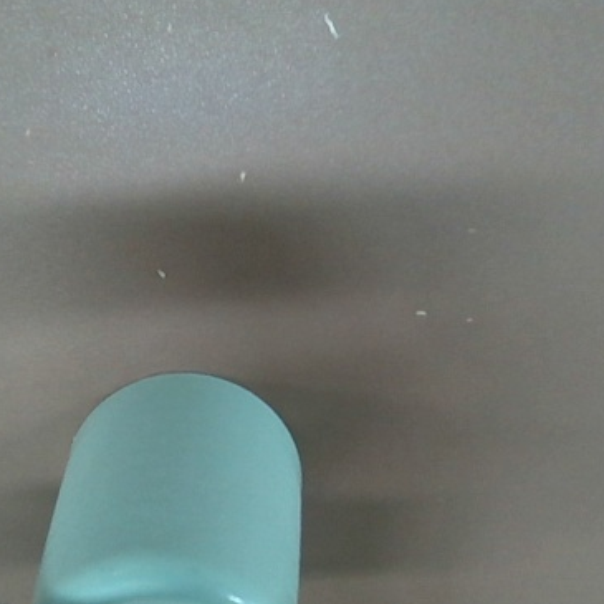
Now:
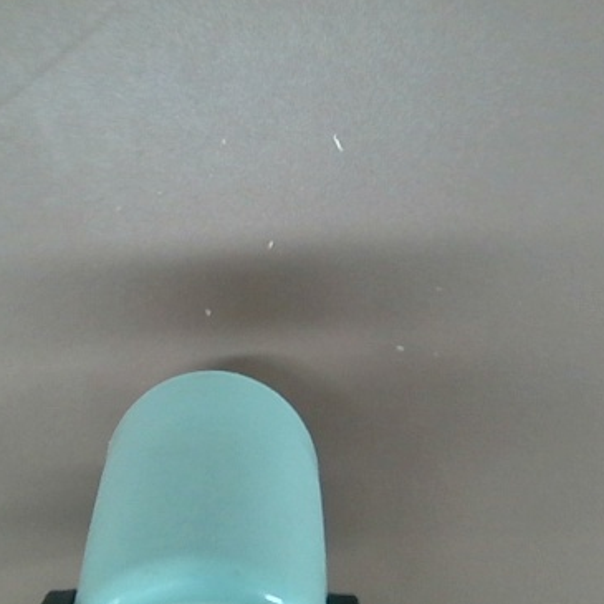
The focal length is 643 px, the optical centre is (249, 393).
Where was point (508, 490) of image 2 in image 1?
[561, 490]
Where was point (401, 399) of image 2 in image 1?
[423, 380]
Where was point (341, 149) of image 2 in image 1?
[336, 35]
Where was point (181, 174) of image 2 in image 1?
[112, 79]
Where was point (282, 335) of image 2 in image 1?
[263, 300]
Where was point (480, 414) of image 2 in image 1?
[526, 395]
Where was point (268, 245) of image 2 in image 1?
[240, 178]
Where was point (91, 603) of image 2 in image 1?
moved
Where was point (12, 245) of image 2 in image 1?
out of view
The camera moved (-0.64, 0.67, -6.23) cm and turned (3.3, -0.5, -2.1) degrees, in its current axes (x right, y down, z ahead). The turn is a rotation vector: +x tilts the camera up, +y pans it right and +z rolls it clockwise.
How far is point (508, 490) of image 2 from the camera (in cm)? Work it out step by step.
Same point in image 1: (561, 490)
Lens distortion: small
Corrected for the turn = (561, 490) rotated by (-3.3, 0.5, 2.1) degrees = (567, 540)
Parallax in x = 567 - 508 = 59 px
Pixels from centre = 567 - 249 = 318 px
Depth = (focal length * move right - pixels from centre * move ahead) / parallax = (643 * (-0.64) - 318 * (-6.23)) / 59 = (-411.52 - (-1981.14)) / 59 = 1569.62 / 59 = 26.6 cm
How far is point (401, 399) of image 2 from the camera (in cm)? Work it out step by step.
Same point in image 1: (423, 380)
Lens distortion: small
Corrected for the turn = (423, 380) rotated by (-3.3, 0.5, 2.1) degrees = (429, 424)
Parallax in x = 429 - 401 = 28 px
Pixels from centre = 429 - 249 = 180 px
Depth = (focal length * move right - pixels from centre * move ahead) / parallax = (643 * (-0.64) - 180 * (-6.23)) / 28 = (-411.52 - (-1121.4)) / 28 = 709.88 / 28 = 25.4 cm
